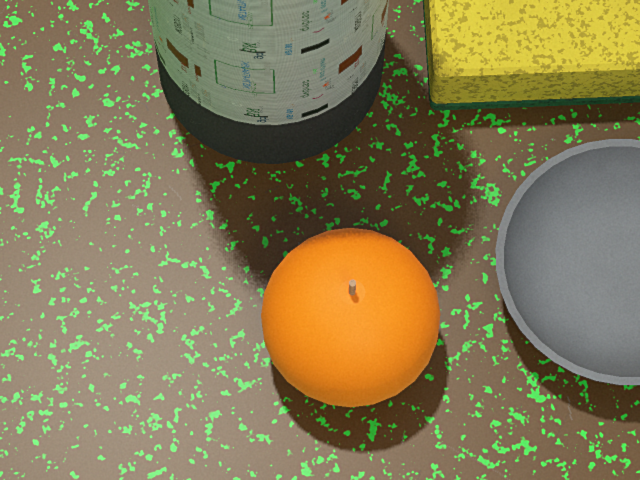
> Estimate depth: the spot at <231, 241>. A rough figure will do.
892 mm.
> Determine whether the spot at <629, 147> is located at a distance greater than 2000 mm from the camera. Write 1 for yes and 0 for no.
0
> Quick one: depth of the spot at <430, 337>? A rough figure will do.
837 mm.
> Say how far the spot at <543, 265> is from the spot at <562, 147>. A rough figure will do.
51 mm.
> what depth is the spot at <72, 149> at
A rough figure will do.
904 mm.
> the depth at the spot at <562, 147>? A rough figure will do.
906 mm.
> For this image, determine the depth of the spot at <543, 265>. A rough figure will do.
884 mm.
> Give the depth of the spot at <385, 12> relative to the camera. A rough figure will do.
848 mm.
